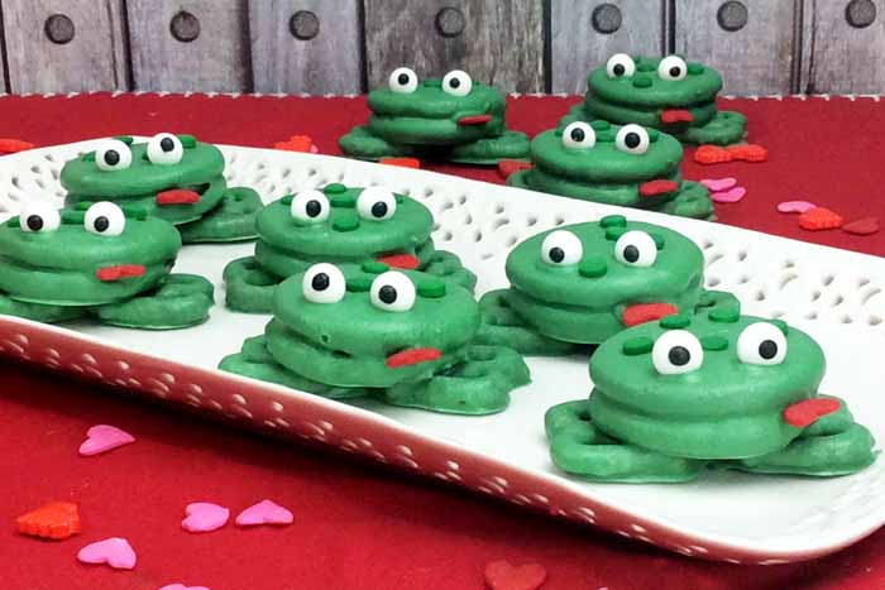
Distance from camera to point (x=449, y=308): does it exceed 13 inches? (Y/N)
Y.
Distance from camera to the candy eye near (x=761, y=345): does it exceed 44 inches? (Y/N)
N.
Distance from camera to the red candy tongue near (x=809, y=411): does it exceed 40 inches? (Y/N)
N.
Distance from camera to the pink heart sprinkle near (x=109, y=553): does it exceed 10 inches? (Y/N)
Y.
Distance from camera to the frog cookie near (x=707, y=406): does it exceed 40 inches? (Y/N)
N.
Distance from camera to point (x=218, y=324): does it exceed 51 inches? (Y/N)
N.
